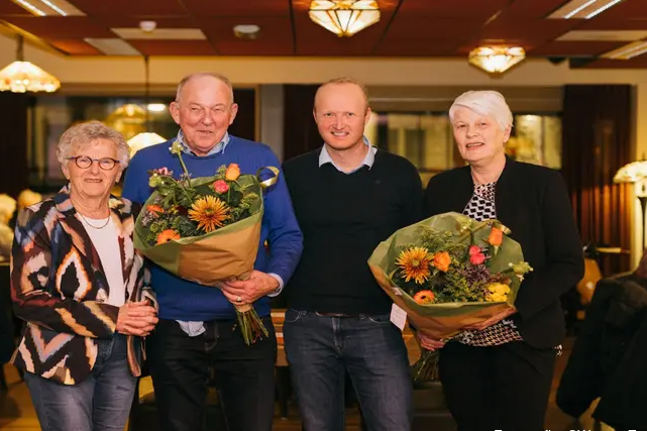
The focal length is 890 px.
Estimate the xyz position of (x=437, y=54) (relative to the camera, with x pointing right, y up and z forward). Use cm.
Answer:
(120, 170, 938)

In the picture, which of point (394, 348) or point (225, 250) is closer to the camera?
point (225, 250)

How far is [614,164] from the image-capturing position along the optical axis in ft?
37.4

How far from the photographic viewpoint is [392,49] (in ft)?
30.4

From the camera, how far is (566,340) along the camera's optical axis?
367 inches

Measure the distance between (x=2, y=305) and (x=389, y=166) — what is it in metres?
4.07

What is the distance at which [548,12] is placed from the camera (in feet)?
22.8

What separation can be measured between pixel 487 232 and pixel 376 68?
887 centimetres

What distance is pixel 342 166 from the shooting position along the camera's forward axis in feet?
10.1

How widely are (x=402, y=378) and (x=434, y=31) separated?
18.1ft

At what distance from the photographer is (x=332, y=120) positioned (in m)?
2.98

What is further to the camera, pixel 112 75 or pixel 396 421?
pixel 112 75

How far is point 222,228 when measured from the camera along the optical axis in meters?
2.50

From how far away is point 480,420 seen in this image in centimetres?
284

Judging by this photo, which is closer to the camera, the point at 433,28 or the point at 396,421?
the point at 396,421

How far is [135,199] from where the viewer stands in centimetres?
297

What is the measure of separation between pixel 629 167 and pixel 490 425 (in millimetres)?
8178

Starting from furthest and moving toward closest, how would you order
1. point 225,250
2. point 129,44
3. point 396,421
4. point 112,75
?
point 112,75 > point 129,44 > point 396,421 > point 225,250

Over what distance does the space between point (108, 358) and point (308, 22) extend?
17.7 ft

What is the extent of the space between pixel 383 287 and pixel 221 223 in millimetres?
539

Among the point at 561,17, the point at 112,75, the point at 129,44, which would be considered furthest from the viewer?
the point at 112,75

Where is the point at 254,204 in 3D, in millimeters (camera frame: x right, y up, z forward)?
(-203, 33, 2633)

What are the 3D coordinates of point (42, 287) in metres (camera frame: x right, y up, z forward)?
(-0.84, -0.22, 2.69)
